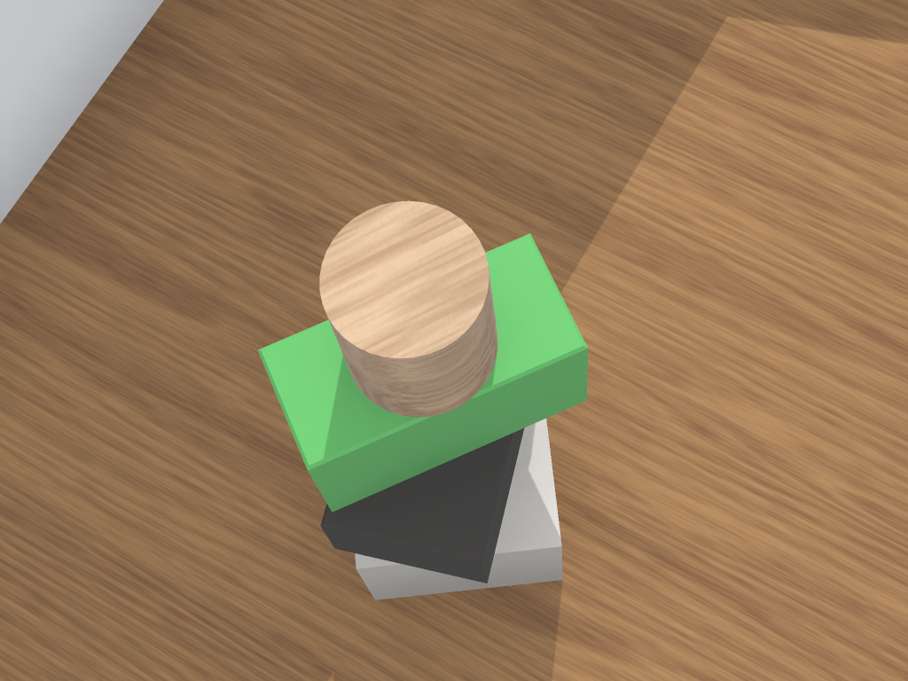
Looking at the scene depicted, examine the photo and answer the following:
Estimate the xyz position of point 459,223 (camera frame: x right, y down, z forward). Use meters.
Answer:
(0.001, -0.022, 0.286)

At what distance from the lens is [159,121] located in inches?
17.68

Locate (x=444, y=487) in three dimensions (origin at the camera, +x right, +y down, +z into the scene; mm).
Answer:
(-2, 32, 341)

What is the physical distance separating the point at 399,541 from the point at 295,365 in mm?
49

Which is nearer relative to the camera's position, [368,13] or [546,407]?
[546,407]

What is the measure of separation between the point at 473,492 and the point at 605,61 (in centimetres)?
16.0

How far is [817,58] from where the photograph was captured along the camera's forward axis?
441 mm

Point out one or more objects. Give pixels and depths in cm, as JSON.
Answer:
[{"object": "cylinder", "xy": [411, 307], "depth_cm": 28.1}]

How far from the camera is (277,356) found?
317mm

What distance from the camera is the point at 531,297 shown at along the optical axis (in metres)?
0.318

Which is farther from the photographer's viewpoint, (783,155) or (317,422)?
(783,155)

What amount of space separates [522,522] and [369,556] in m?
0.037

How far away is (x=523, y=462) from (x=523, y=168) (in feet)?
0.340

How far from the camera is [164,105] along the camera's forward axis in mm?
451

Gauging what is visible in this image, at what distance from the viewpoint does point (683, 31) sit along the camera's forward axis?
1.467 feet

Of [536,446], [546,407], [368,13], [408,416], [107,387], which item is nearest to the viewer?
[408,416]

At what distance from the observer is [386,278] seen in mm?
283

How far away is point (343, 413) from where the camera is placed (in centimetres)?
31.2
